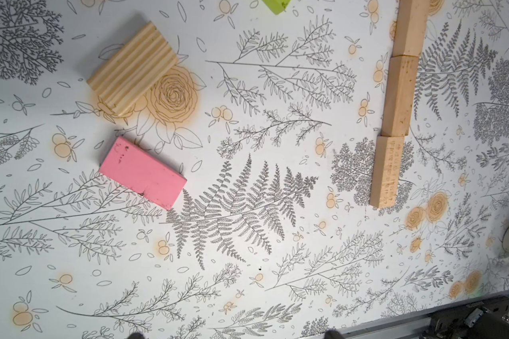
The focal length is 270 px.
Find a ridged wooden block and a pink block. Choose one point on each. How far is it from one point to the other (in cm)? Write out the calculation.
Ridged wooden block: pixel (145, 58), depth ~ 18.8 cm
Pink block: pixel (129, 166), depth ~ 20.1 cm
Gap in the image plane ~ 7.2 cm
Depth gap = 20.1 - 18.8 = 1.3 cm
Distance = sqrt(gap in the image plane**2 + depth gap**2) = sqrt(7.2**2 + 1.3**2) = 7.3 cm
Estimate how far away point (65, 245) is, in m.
0.212
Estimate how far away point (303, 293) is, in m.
0.312
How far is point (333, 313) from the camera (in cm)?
33.8
